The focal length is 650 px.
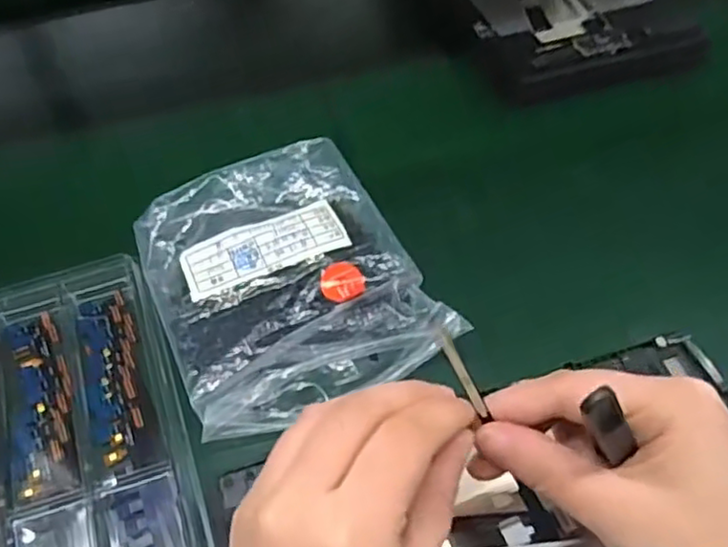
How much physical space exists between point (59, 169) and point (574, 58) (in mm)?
788

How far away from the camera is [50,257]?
0.966 meters

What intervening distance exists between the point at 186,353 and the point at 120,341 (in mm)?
42

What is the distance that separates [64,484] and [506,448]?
21.4 cm

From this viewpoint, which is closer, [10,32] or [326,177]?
[326,177]

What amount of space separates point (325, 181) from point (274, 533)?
0.832 ft

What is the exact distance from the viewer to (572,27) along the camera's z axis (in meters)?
0.503

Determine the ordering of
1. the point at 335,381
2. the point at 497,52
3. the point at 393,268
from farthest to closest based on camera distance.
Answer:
the point at 497,52
the point at 393,268
the point at 335,381

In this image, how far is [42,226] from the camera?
3.142 feet

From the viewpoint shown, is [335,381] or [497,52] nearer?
[335,381]

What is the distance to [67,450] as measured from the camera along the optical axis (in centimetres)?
31.4

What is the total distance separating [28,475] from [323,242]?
7.85 inches

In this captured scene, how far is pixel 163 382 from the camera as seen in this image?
1.109 ft

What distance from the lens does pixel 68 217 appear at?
0.992 m

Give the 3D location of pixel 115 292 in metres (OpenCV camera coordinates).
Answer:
(-0.149, 0.011, 0.375)

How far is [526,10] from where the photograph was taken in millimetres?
516

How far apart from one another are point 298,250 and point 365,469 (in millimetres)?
201

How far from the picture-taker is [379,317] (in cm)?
34.7

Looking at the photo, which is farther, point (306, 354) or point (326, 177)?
point (326, 177)

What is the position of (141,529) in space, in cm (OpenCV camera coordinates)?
(-10.4, 12.0, 29.3)

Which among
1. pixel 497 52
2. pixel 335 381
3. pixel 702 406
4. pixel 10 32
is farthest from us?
pixel 10 32

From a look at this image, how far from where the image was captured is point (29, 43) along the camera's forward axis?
0.875m

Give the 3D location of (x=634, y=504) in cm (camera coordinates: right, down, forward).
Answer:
(8.4, 7.3, 21.3)
